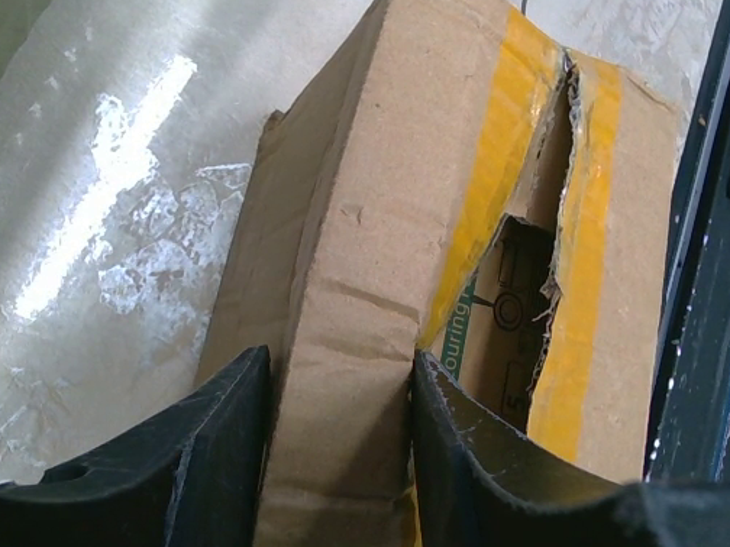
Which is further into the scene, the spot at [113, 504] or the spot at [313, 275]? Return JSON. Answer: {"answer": "spot at [313, 275]"}
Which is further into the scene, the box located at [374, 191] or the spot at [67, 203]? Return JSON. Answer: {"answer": "spot at [67, 203]"}
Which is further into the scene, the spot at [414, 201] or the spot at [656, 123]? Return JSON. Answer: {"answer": "spot at [656, 123]"}
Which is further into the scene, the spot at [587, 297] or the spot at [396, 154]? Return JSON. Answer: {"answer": "spot at [587, 297]"}
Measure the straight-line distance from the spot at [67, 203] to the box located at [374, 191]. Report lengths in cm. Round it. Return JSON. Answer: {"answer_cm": 16}
